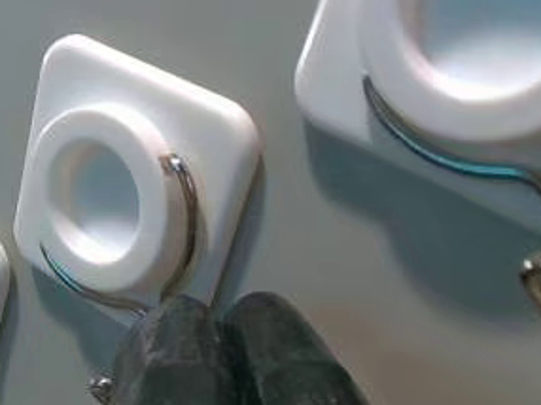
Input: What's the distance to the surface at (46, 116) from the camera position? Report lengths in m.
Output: 0.118
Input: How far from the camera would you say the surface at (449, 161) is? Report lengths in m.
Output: 0.087
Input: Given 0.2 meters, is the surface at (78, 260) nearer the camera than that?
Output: Yes
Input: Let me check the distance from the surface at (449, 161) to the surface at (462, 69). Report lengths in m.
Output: 0.010
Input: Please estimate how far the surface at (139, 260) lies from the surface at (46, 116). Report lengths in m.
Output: 0.028
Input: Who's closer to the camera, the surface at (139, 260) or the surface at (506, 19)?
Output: surface at (506, 19)
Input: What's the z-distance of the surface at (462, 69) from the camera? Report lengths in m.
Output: 0.084
